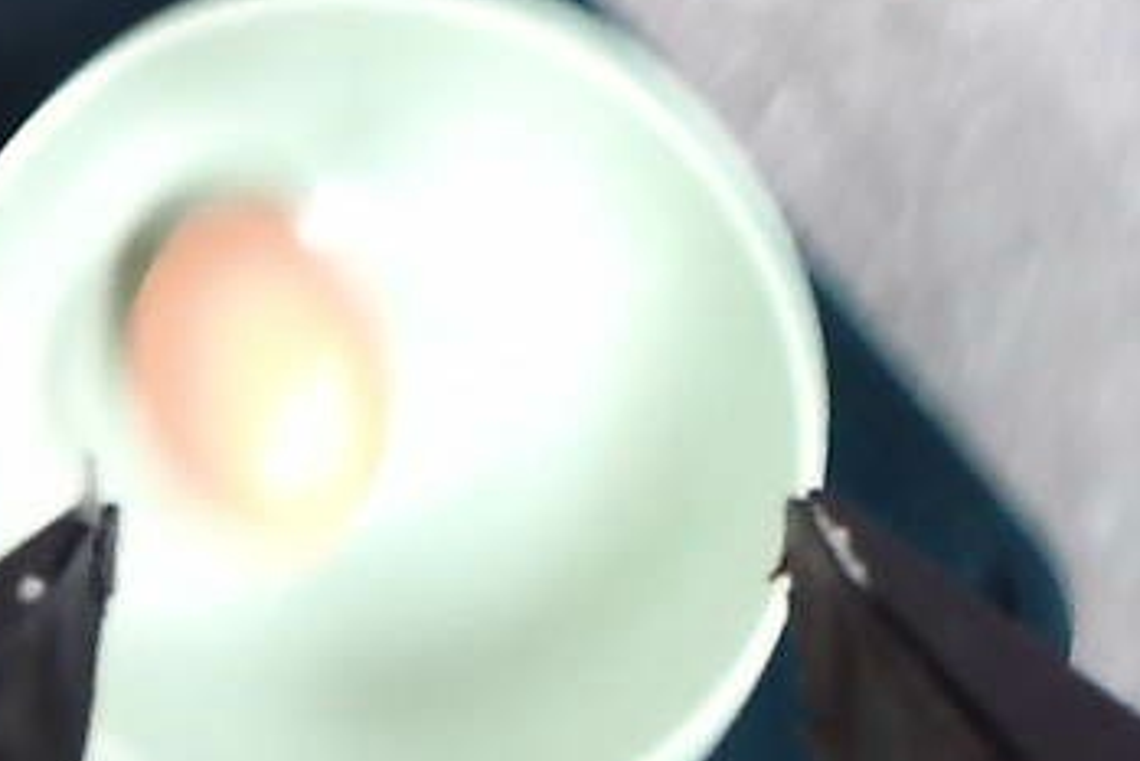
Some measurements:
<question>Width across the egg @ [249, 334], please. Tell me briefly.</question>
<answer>The egg @ [249, 334] has a width of 0.06 m.</answer>
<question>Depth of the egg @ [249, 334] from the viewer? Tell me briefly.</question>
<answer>From the viewpoint of this photo, the egg @ [249, 334] is 0.27 m away.</answer>
